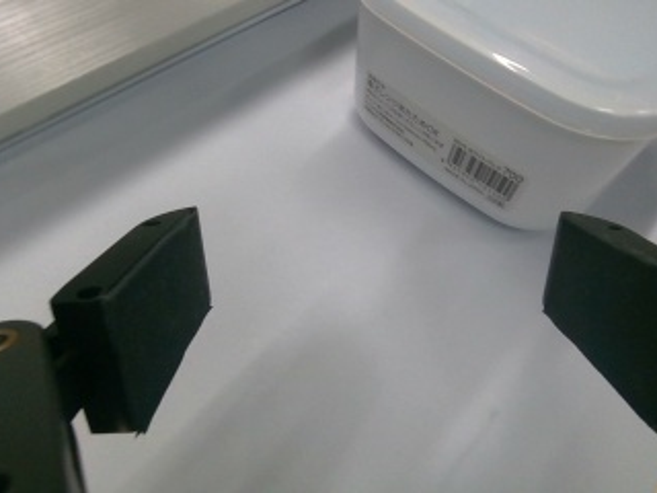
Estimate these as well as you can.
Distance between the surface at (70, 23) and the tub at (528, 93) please Around 0.192 m
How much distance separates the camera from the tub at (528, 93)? Around 0.116 m
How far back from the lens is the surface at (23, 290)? Around 0.146 m
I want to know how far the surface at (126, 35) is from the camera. Around 0.194 m
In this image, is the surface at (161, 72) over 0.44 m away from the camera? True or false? False
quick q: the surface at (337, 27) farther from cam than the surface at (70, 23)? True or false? True
